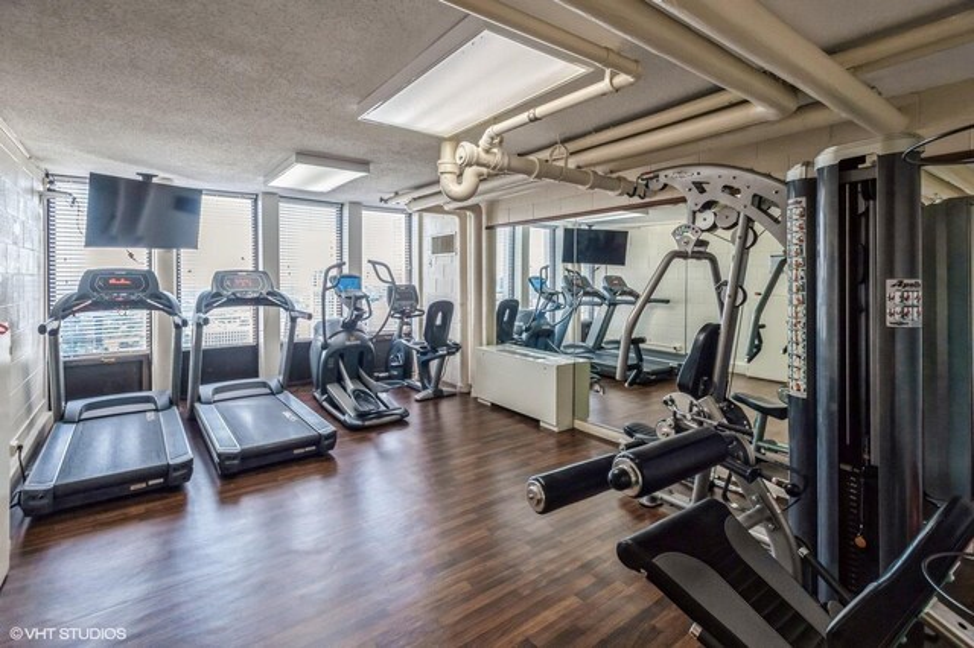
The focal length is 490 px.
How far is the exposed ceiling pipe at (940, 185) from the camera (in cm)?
324.0
